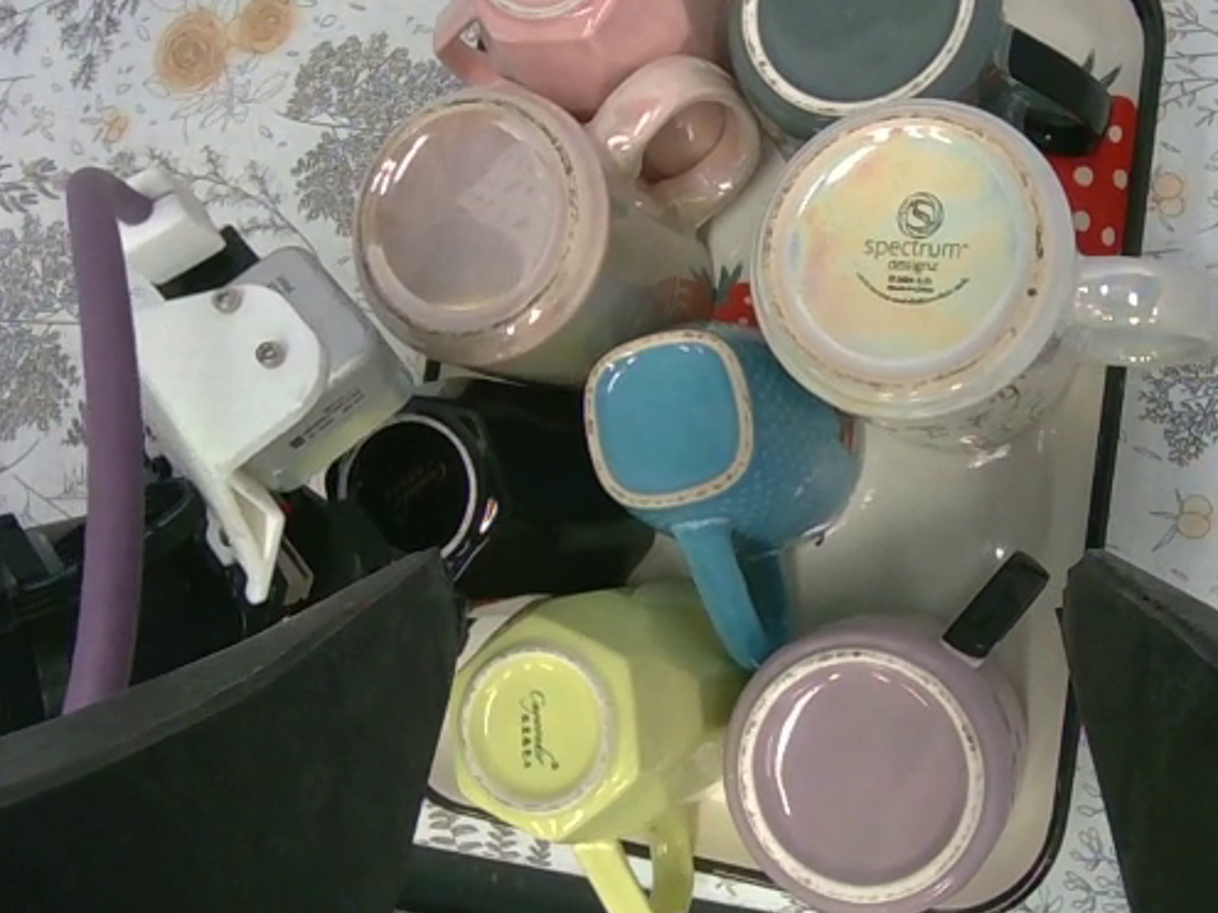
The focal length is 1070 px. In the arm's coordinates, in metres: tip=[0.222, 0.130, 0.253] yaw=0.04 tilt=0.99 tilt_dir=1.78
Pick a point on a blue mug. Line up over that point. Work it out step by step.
Blue mug: pixel (727, 458)
Going straight down, the gripper lands at: (938, 558)
Error right in the image: about -0.049 m
Error up in the image: about 0.029 m
Image right, in the arm's axes = (cos(yaw), sin(yaw)) = (cos(0.04), sin(0.04)) = (0.999, 0.040)
Image up, in the arm's axes = (-sin(yaw), cos(yaw)) = (-0.040, 0.999)
Move = error right * image right + error up * image up = -0.049 * (0.999, 0.040) + 0.029 * (-0.040, 0.999) = (-0.050, 0.027) m
Goal = tip + move = (0.222, 0.130) + (-0.050, 0.027) = (0.172, 0.157) m
Length of the move = sqrt((-0.050)^2 + 0.027^2) = 0.057 m
Lined up already (within 0.02 m)? 0.057 >= 0.02, so no
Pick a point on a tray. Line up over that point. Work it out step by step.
Tray: pixel (1024, 500)
Going straight down, the gripper lands at: (938, 558)
Error right in the image: about 0.031 m
Error up in the image: about 0.020 m
Image right, in the arm's axes = (cos(yaw), sin(yaw)) = (cos(0.04), sin(0.04)) = (0.999, 0.040)
Image up, in the arm's axes = (-sin(yaw), cos(yaw)) = (-0.040, 0.999)
Move = error right * image right + error up * image up = 0.031 * (0.999, 0.040) + 0.020 * (-0.040, 0.999) = (0.030, 0.021) m
Goal = tip + move = (0.222, 0.130) + (0.030, 0.021) = (0.252, 0.151) m
Length of the move = sqrt(0.030^2 + 0.021^2) = 0.037 m
Lined up already (within 0.02 m)? 0.037 >= 0.02, so no
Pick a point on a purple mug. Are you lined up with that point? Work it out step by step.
Purple mug: pixel (879, 722)
Going straight down, the gripper lands at: (938, 558)
Error right in the image: about -0.009 m
Error up in the image: about -0.046 m
Image right, in the arm's axes = (cos(yaw), sin(yaw)) = (cos(0.04), sin(0.04)) = (0.999, 0.040)
Image up, in the arm's axes = (-sin(yaw), cos(yaw)) = (-0.040, 0.999)
Move = error right * image right + error up * image up = -0.009 * (0.999, 0.040) + (-0.046) * (-0.040, 0.999) = (-0.007, -0.046) m
Goal = tip + move = (0.222, 0.130) + (-0.007, -0.046) = (0.215, 0.084) m
Length of the move = sqrt((-0.007)^2 + (-0.046)^2) = 0.047 m
Lined up (within 0.02 m)? 0.047 >= 0.02, so no
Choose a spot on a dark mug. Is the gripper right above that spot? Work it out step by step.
Dark mug: pixel (473, 483)
Going straight down, the gripper lands at: (938, 558)
Error right in the image: about -0.123 m
Error up in the image: about 0.023 m
Image right, in the arm's axes = (cos(yaw), sin(yaw)) = (cos(0.04), sin(0.04)) = (0.999, 0.040)
Image up, in the arm's axes = (-sin(yaw), cos(yaw)) = (-0.040, 0.999)
Move = error right * image right + error up * image up = -0.123 * (0.999, 0.040) + 0.023 * (-0.040, 0.999) = (-0.124, 0.018) m
Goal = tip + move = (0.222, 0.130) + (-0.124, 0.018) = (0.098, 0.148) m
Length of the move = sqrt((-0.124)^2 + 0.018^2) = 0.125 m
Lined up (within 0.02 m)? 0.125 >= 0.02, so no
